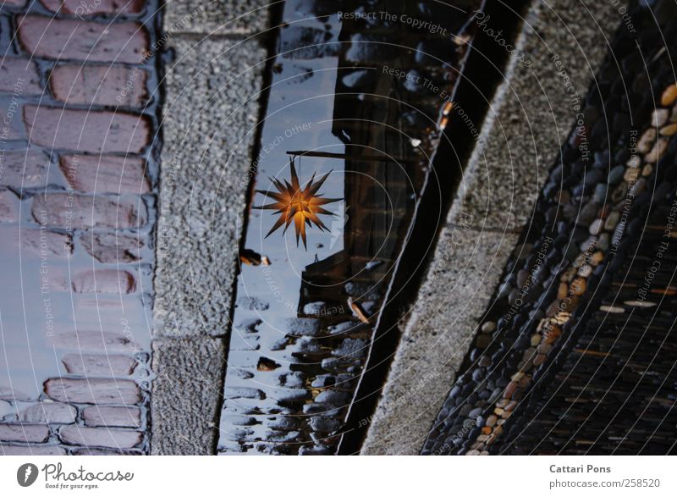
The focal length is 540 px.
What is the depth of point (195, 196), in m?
1.58
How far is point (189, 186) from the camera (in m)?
1.57
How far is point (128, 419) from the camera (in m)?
1.79
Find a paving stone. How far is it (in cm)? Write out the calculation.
Location: (209, 175)
Endpoints: (186, 333), (219, 41)
Size in the image = sqrt((219 - 186)^2 + (333 - 41)^2) = 294 px
Actual size ≈ 85.0 cm
Distance = focal length * actual size / size in the image = 540 * 85.0 / 294 = 156.1 cm
